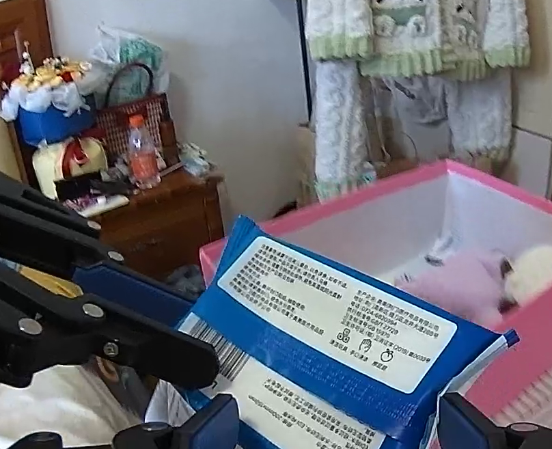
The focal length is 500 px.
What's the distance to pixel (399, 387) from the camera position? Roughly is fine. approx. 14 cm
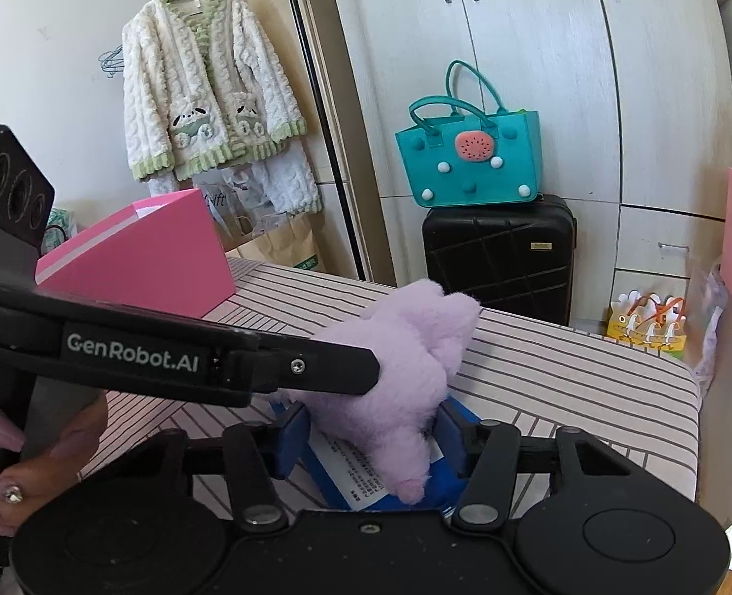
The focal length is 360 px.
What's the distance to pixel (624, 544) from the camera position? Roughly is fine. approx. 4 cm
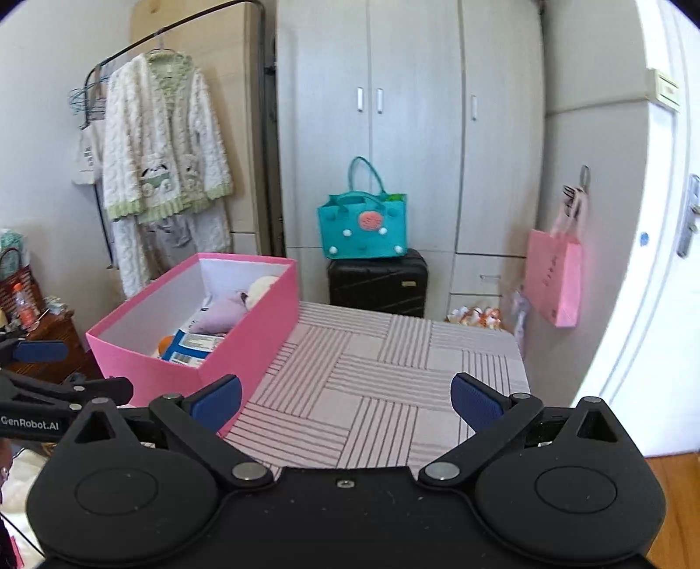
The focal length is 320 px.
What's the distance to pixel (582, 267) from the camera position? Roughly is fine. approx. 78 cm
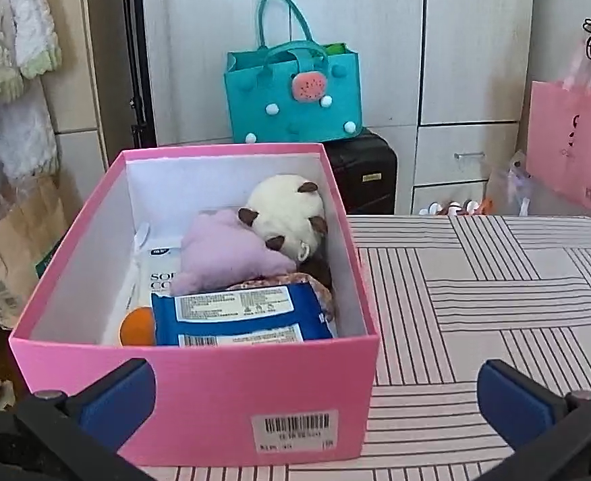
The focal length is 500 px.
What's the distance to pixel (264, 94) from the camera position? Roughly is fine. approx. 104 cm
